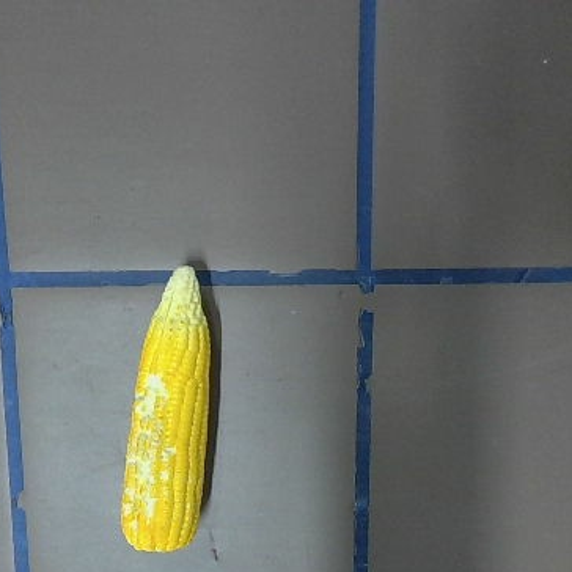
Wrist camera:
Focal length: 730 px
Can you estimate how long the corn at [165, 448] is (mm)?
around 187 millimeters
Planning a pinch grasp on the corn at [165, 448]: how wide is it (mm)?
around 46 millimeters
